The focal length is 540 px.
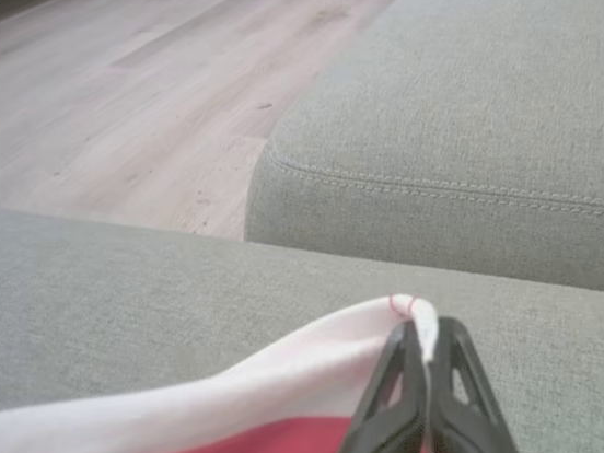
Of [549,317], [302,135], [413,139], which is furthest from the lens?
[302,135]

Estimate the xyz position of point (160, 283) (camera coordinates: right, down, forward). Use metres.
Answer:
(-0.060, 0.026, 0.249)

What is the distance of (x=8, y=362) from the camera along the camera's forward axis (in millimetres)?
214

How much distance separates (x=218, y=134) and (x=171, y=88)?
33.2 centimetres

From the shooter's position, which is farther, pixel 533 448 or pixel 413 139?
pixel 413 139

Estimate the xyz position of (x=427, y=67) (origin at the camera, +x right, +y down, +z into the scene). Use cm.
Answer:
(10.1, -12.8, 44.1)

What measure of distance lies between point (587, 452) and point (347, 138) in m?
0.294

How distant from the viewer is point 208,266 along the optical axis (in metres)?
0.258

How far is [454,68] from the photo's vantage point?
0.427 meters

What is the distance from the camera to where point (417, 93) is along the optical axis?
411 mm

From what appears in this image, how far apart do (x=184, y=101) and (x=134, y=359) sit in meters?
1.284

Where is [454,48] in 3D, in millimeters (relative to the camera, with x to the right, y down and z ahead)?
(128, -150, 457)

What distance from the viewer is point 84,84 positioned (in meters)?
1.609

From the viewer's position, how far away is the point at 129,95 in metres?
1.504

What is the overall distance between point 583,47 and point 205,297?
0.365 meters

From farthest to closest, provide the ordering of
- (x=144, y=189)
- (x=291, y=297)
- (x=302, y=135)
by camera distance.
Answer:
(x=144, y=189) > (x=302, y=135) > (x=291, y=297)

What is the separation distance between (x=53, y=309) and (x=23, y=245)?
2.80 inches

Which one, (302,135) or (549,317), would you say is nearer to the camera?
(549,317)

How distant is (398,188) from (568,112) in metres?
0.129

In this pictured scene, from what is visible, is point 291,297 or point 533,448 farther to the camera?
point 291,297

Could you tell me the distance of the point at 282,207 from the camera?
1.346 ft

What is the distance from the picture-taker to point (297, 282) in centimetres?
23.9

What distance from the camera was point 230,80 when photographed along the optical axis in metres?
1.491
